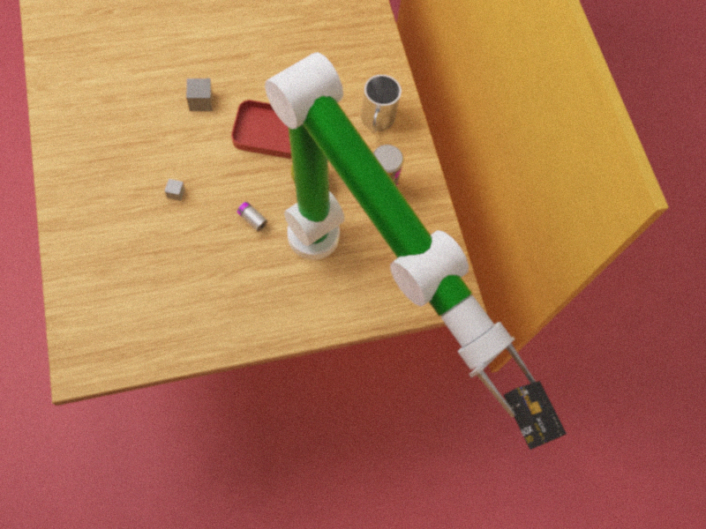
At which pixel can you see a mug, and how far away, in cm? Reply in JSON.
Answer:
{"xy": [380, 94], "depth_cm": 166.4}

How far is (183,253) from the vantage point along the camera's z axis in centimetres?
151.7

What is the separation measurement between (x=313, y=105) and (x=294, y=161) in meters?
0.182

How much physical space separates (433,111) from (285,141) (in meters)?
0.684

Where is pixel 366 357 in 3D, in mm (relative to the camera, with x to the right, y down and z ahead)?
(39, 266, 2081)

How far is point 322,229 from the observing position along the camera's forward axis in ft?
4.710

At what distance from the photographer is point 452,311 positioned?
1.105 meters

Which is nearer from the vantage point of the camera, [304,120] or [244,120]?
[304,120]

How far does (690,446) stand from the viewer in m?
2.050

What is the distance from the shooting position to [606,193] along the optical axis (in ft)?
4.166

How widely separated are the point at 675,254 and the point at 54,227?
1.801 metres

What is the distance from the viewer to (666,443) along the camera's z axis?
2049mm

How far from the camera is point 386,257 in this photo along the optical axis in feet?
5.075

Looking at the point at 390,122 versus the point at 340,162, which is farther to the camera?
the point at 390,122

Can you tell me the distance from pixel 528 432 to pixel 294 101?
60.1 centimetres

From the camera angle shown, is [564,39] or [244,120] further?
[244,120]

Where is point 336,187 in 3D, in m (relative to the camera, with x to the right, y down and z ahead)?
(-0.036, -0.170, 1.603)

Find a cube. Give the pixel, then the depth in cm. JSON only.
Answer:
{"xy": [199, 94], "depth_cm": 160.7}

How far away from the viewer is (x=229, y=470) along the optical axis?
193.6 cm
